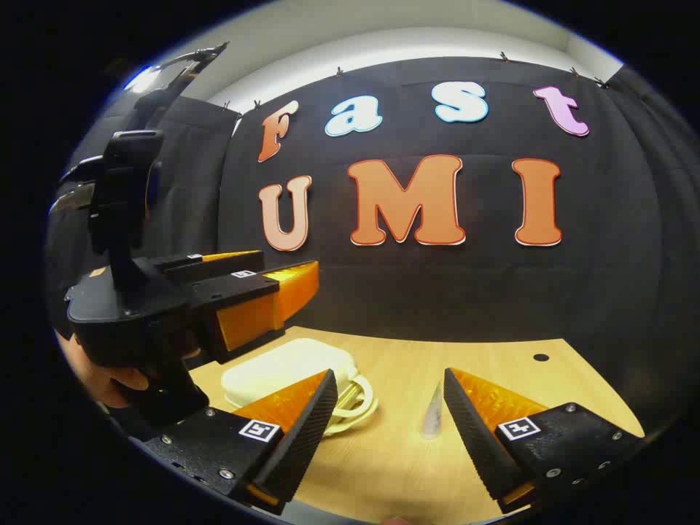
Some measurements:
Operator: The slim pale tube at (433, 415) — depth? A rough figure will do. Reply in plain English.
Robot: It's 36 cm away.
Operator: Which one is closer up, the wooden table at (501, 364) or pixel (227, 238)? Reply in plain English.
Robot: The wooden table at (501, 364) is the nearer one.
Operator: Give the 3D distance separating the slim pale tube at (433, 415) and the wooden table at (501, 364). A rough figure will do. Reply in plain English.
Robot: Roughly 30 cm in a straight line.
Operator: I need to know which is nearer the camera, pixel (270, 252) or pixel (511, 194). Reply in plain English.
Robot: Pixel (511, 194) sits closer.
Operator: From where the camera sits, does pixel (210, 247) lie nearer than pixel (523, 138)?
Robot: no
Operator: From this vantage point, how far off is pixel (259, 180)? A rough figure will do. Reply in plain English.
Robot: Looks like 94 cm.
Operator: What's the camera's distance to pixel (529, 197)? A rough figure will do. Reply in plain English.
Robot: I'd say 51 cm.
